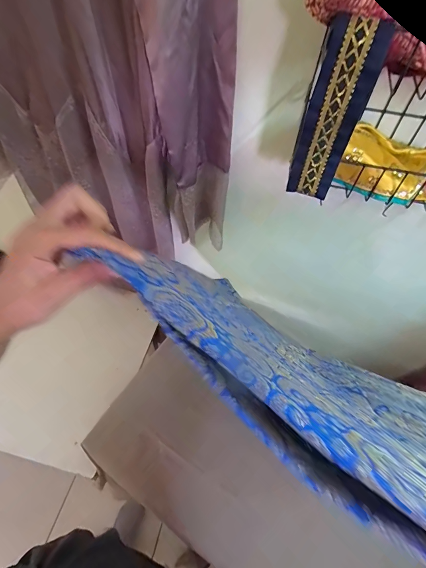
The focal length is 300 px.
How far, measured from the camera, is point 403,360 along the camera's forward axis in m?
0.89

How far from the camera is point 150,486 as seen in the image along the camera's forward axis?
0.62 m

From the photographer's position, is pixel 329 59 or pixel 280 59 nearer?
pixel 329 59

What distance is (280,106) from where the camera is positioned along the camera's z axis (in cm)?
44.0

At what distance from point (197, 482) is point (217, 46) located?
76.6cm

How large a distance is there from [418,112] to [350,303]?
472mm

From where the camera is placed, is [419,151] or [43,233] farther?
[419,151]

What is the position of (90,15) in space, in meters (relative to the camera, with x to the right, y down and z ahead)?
(-0.152, -0.332, 0.374)

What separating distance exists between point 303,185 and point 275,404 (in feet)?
0.95

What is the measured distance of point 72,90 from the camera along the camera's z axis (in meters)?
0.45

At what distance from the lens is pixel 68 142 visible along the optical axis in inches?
20.61

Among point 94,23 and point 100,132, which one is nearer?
point 94,23

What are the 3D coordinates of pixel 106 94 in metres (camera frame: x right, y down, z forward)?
(-0.158, -0.282, 0.450)

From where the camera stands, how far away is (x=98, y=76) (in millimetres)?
426

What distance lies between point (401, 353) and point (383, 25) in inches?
33.65

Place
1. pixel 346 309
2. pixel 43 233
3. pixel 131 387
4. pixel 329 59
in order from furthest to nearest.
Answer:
pixel 346 309 → pixel 131 387 → pixel 329 59 → pixel 43 233

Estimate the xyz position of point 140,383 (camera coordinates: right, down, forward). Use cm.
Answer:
(-15.8, 21.8, 66.0)

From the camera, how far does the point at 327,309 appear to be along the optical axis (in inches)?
31.77

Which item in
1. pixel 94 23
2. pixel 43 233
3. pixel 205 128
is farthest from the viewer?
pixel 205 128

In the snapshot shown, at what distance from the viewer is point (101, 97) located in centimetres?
44.9

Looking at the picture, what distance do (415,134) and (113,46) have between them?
0.44 meters

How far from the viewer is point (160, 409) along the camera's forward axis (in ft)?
2.15

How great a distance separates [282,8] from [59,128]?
1.211ft
